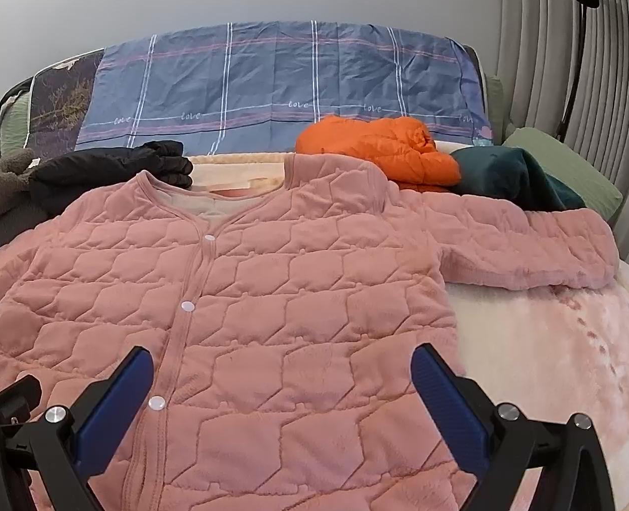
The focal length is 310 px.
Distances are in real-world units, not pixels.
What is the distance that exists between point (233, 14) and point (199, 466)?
136.4 cm

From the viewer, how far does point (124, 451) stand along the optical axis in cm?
13.7

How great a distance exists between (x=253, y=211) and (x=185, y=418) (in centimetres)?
26.0

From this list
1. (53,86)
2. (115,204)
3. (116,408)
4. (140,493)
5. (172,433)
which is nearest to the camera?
(116,408)

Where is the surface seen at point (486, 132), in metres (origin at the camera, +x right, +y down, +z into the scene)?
(0.657, -0.459, 0.977)

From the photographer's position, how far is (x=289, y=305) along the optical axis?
0.259m

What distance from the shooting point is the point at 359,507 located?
5.19 inches

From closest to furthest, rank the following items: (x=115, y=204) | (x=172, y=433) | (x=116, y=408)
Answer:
1. (x=116, y=408)
2. (x=172, y=433)
3. (x=115, y=204)

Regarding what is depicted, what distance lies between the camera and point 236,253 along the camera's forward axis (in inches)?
12.51

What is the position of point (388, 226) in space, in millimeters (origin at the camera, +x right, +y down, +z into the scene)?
(84, -33, 345)

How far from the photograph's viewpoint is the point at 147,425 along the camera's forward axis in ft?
0.516

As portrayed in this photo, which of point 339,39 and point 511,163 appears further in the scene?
point 339,39

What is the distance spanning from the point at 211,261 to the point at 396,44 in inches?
44.49

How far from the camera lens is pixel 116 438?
6.7 cm

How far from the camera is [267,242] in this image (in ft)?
1.078

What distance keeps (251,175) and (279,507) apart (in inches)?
25.13

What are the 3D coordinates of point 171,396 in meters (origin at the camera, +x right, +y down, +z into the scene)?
(-0.095, 0.097, 0.179)

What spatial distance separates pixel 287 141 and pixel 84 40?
1138mm

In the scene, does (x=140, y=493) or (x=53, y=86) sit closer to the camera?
(x=140, y=493)

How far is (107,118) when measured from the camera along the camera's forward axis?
2.783ft

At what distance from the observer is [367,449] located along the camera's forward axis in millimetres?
160

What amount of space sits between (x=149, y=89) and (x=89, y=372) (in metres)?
1.076
